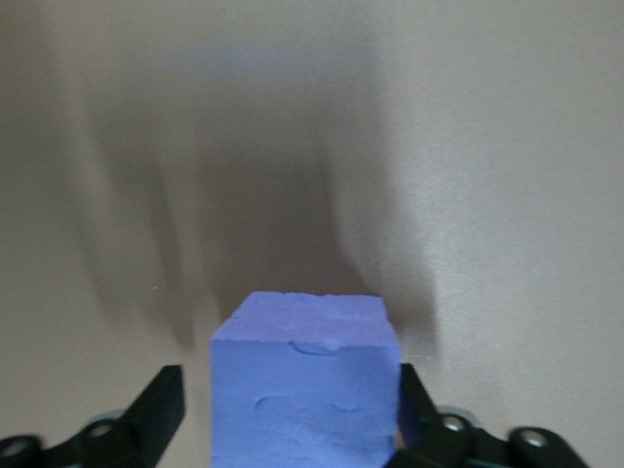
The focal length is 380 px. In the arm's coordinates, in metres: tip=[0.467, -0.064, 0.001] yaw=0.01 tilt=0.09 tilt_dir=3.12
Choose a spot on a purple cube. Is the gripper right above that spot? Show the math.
Purple cube: at (304, 380)
Where the gripper would land: (289, 372)
Error right in the image ≈ 0.012 m
Error up in the image ≈ 0.023 m, after correcting for the viewing angle (in raw pixels, the point is below the landing spot)
Image right, in the arm's axes = (cos(yaw), sin(yaw)) = (cos(0.01), sin(0.01)) = (1.000, 0.010)
Image up, in the arm's axes = (-sin(yaw), cos(yaw)) = (-0.010, 1.000)
Move = error right * image right + error up * image up = 0.012 * (1.000, 0.010) + 0.023 * (-0.010, 1.000) = (0.012, 0.023) m
Target = tip + move = (0.467, -0.064) + (0.012, 0.023) = (0.479, -0.041) m
Distance to move = sqrt(0.012^2 + 0.023^2) = 0.026 m
Lined up (within 0.02 m)? 0.026 >= 0.02, so no
